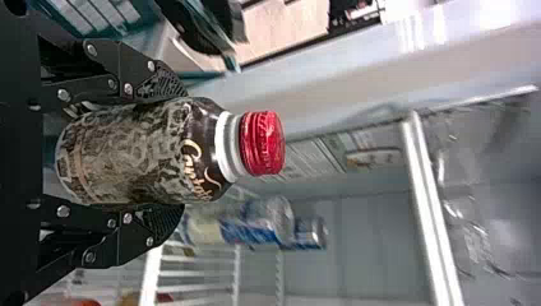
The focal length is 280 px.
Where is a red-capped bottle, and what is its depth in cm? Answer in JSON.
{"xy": [166, 152], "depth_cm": 12.7}
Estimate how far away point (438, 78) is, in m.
0.228
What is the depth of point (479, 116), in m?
0.275
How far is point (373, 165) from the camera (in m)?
0.394
